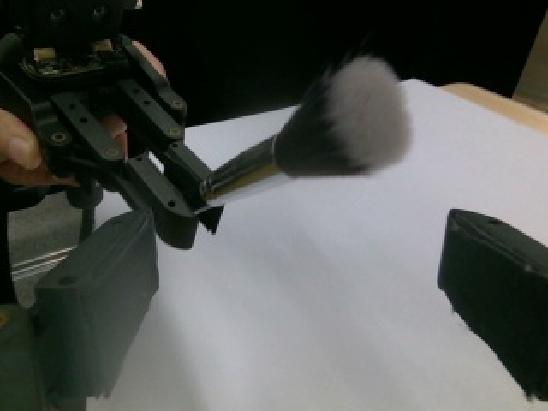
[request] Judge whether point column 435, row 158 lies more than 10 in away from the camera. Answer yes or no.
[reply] yes
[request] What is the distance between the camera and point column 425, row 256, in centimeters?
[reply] Seen from the camera, point column 425, row 256 lies at a depth of 29.4 cm.
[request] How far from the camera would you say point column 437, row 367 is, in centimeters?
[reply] From the viewpoint of this photo, point column 437, row 367 is 22.2 cm away.
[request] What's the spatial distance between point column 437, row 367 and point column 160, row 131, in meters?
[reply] The real-world distance between point column 437, row 367 and point column 160, row 131 is approximately 0.205 m.
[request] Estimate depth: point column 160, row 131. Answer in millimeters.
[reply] Point column 160, row 131 appears at a camera distance of 173 mm.
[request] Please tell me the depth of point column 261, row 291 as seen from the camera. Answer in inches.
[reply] Along the camera's viewing axis, point column 261, row 291 is 10.9 in out.
